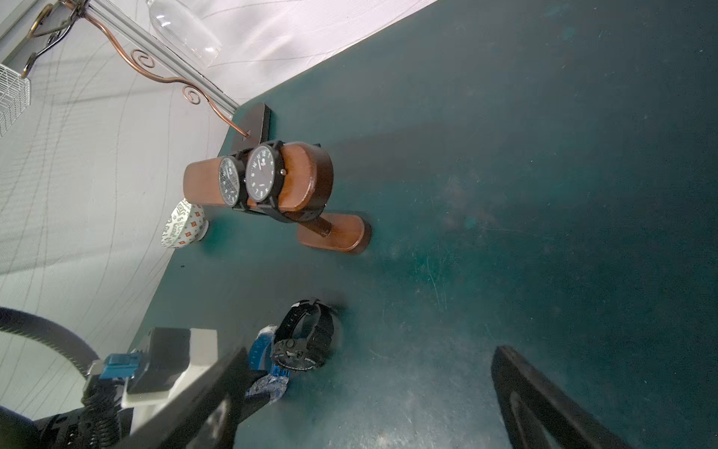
In this picture, how far from the camera is pixel (391, 248)? 29.4 cm
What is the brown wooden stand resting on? the dark green tabletop
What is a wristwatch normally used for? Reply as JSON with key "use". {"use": "telling the time"}
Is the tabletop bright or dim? fairly dim
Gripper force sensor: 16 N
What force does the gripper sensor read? 16 N
